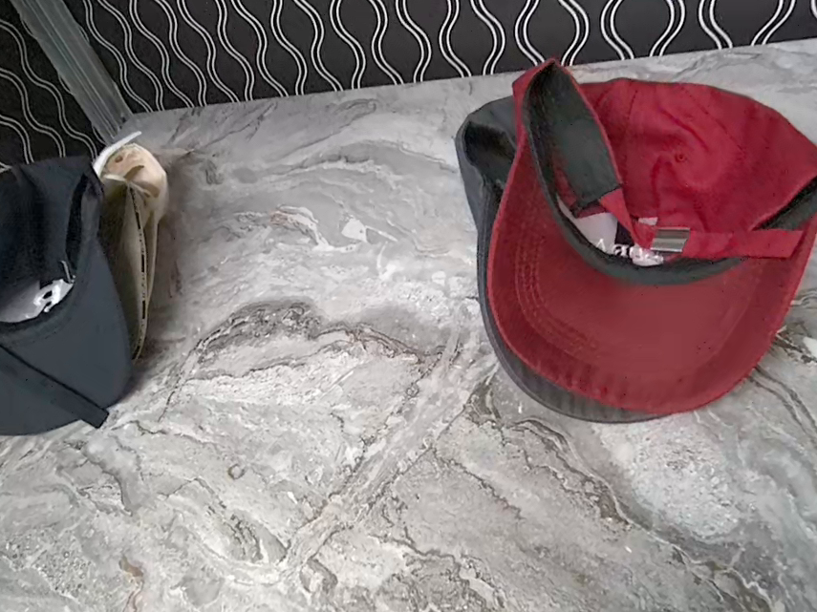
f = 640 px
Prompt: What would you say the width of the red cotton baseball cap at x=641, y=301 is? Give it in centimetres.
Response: I'd estimate 22 centimetres.

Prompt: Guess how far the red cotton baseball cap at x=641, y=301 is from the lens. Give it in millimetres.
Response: Close to 400 millimetres.

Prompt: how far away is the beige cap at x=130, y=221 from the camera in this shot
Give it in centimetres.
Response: 58 centimetres or so.

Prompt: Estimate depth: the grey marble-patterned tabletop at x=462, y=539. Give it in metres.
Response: The depth is 0.37 metres.

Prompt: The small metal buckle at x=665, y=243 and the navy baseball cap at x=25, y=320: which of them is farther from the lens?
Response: The navy baseball cap, I'd say.

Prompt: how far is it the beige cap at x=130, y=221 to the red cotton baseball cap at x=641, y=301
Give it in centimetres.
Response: About 43 centimetres, straight-line.

